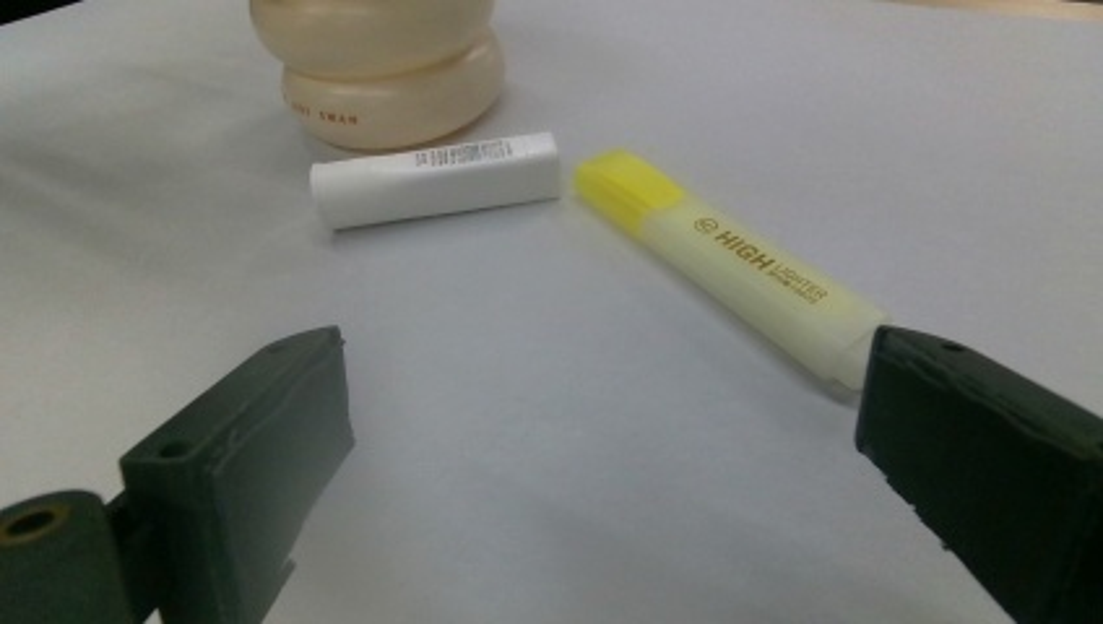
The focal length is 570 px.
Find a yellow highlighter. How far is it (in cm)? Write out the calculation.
Pixel: (727, 269)
Endpoints: (710, 292), (750, 231)
Size in the image = sqrt((750 - 710)^2 + (292 - 231)^2) = 73 px
Actual size ≈ 2.2 cm
Distance from the camera = focal length * actual size / size in the image = 570 * 2.2 / 73 = 17.2 cm
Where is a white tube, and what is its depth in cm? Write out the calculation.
Pixel: (435, 178)
Endpoints: (314, 198), (559, 164)
Size in the image = sqrt((559 - 314)^2 + (198 - 164)^2) = 247 px
Actual size ≈ 8.6 cm
Distance from the camera = focal length * actual size / size in the image = 570 * 8.6 / 247 = 19.8 cm
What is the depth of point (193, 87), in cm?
32.0
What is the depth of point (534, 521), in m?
0.128
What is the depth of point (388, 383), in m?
0.159
